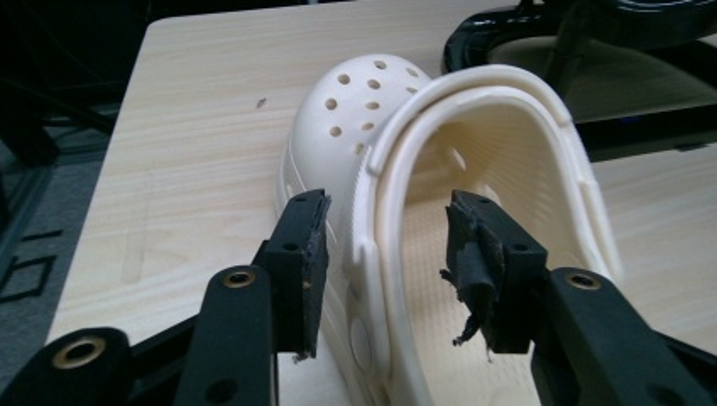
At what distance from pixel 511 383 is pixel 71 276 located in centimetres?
22.1

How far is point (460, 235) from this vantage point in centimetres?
9.8

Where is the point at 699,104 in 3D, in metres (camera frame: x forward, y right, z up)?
(0.303, 0.283, 0.082)

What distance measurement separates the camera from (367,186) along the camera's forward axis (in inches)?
4.43

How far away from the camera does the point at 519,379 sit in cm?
15.5

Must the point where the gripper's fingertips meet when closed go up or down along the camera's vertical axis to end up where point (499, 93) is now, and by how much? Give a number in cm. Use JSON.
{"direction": "up", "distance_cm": 4.6}

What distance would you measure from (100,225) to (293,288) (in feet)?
0.641

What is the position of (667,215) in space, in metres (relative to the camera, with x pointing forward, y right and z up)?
(0.219, 0.186, -0.007)

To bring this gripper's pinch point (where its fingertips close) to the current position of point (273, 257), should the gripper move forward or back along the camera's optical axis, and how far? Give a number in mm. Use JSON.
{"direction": "back", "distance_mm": 39}

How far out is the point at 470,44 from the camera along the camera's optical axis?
1.133 ft

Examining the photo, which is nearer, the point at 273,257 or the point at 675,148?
the point at 273,257

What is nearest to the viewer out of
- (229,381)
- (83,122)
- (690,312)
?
(229,381)

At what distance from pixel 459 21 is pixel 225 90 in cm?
28.1

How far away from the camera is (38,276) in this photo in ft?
2.835

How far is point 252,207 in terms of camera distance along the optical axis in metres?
0.223

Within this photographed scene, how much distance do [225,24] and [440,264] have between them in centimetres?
37.5

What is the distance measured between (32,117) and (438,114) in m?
1.426

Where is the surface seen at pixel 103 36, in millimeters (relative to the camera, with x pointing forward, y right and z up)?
(1177, -824, 540)

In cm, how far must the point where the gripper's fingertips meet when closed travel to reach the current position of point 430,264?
9.1

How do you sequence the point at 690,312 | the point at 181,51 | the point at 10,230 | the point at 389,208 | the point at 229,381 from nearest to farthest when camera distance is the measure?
1. the point at 229,381
2. the point at 389,208
3. the point at 690,312
4. the point at 181,51
5. the point at 10,230

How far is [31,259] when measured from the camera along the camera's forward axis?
89.6 cm

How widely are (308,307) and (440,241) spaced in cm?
14.1

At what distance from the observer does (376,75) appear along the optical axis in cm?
19.0

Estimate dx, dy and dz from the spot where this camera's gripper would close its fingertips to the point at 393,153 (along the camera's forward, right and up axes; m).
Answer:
(0.005, 0.002, 0.024)

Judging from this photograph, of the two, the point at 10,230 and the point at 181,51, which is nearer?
the point at 181,51

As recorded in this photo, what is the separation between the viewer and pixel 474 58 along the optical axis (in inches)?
13.04

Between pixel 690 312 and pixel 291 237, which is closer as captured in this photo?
pixel 291 237
